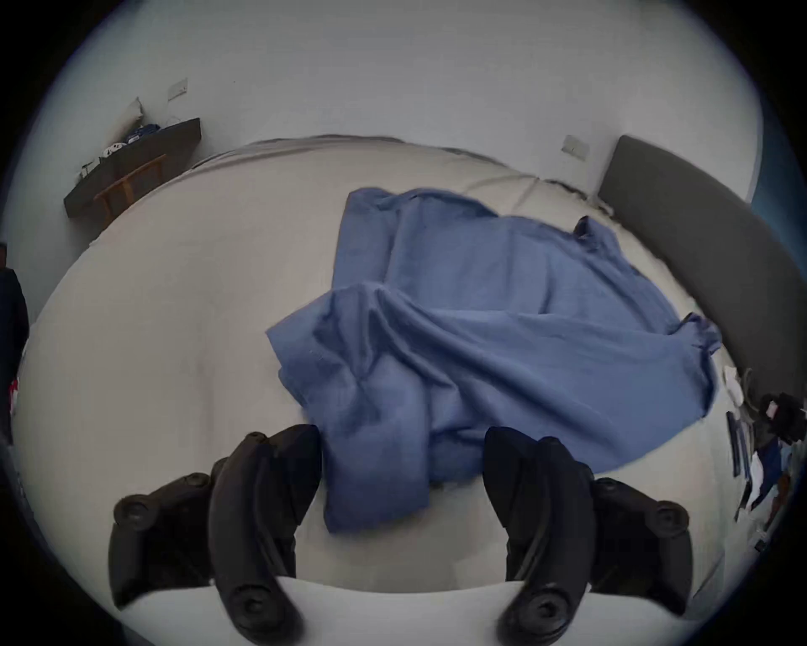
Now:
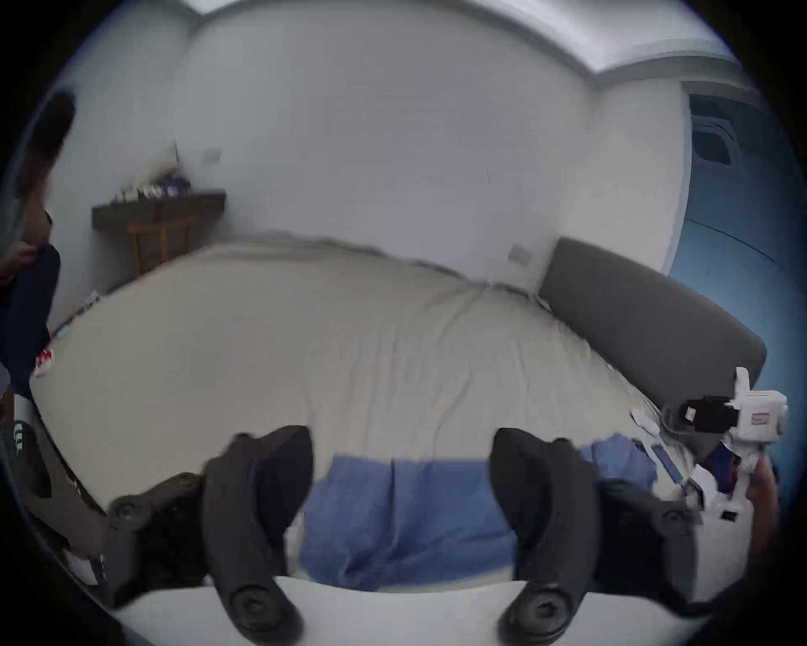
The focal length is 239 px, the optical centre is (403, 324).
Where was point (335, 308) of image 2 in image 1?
[322, 195]
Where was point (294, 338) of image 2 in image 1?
[232, 254]
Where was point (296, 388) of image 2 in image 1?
[202, 372]
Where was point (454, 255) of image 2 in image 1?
[494, 142]
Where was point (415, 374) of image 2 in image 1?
[487, 302]
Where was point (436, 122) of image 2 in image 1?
out of view
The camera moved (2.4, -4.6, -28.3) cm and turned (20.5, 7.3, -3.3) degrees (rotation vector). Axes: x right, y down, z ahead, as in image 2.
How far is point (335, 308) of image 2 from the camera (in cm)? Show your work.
Same point in image 1: (322, 195)
Lens distortion: too large to triangulate
Depth ≈ 65.6 cm
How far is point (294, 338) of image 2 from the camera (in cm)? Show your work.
Same point in image 1: (232, 254)
Lens distortion: too large to triangulate
Depth ≈ 48.8 cm
